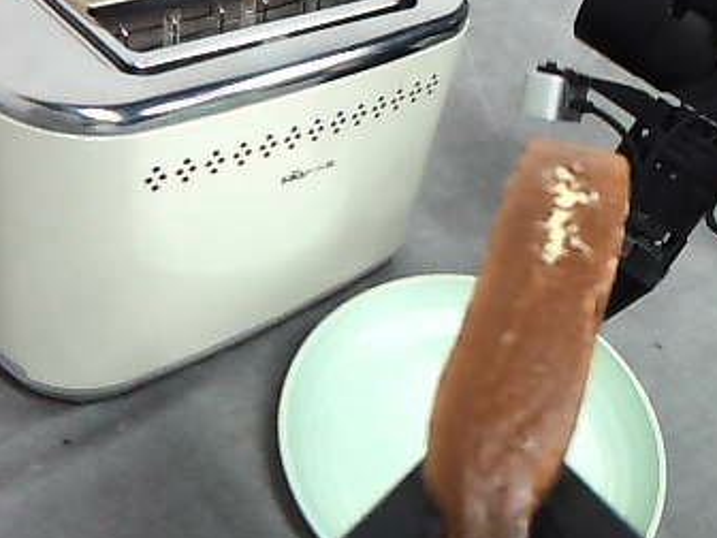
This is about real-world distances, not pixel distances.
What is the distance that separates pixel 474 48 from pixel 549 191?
72.7 centimetres

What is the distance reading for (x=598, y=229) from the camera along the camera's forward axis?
116 millimetres

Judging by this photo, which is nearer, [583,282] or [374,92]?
[583,282]

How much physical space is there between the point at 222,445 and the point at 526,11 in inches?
22.02

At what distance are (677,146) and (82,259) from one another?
26.6 cm

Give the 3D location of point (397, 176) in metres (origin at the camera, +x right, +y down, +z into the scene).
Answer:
(0.021, -0.050, 0.524)

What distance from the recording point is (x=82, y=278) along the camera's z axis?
0.426 metres

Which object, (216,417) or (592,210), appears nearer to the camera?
(592,210)

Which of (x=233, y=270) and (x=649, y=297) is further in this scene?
(x=649, y=297)

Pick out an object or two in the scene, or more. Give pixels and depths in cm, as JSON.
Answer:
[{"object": "bread", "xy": [528, 344], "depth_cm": 10.8}, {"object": "plate", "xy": [370, 430], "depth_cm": 50.2}]

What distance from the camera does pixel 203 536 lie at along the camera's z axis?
0.454 m

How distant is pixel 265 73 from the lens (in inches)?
16.00

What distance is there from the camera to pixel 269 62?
0.411m

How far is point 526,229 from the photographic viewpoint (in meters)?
0.116

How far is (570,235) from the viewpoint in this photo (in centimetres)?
11.5

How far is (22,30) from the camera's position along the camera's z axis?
1.298 ft

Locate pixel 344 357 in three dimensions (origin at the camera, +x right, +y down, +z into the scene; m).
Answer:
(-0.007, 0.047, 0.522)
